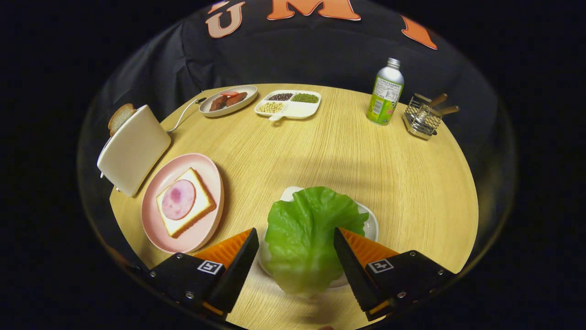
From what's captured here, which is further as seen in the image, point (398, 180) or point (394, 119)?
point (394, 119)

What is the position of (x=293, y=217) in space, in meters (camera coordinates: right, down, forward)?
(-0.004, 0.051, 0.139)

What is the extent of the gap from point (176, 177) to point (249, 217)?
181 millimetres

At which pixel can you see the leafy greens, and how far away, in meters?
(305, 234), 0.129 meters

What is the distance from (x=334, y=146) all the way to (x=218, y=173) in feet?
0.66

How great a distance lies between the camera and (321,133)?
0.944ft

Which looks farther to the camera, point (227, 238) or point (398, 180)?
point (398, 180)

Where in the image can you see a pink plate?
(158, 229)

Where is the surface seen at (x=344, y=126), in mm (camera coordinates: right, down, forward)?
(102, -109, 298)

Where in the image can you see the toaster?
(132, 148)

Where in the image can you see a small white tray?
(371,225)

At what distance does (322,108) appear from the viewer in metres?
0.34

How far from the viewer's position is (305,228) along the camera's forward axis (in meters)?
0.13

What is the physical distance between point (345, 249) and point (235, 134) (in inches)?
12.57

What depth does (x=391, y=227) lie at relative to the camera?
0.556ft

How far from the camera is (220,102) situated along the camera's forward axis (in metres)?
0.38

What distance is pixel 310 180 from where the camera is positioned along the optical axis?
0.23 metres

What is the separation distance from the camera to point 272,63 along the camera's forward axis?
20.24 inches

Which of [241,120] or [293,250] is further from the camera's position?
[241,120]

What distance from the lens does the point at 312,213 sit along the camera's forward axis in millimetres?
142

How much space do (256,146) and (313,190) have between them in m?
0.17
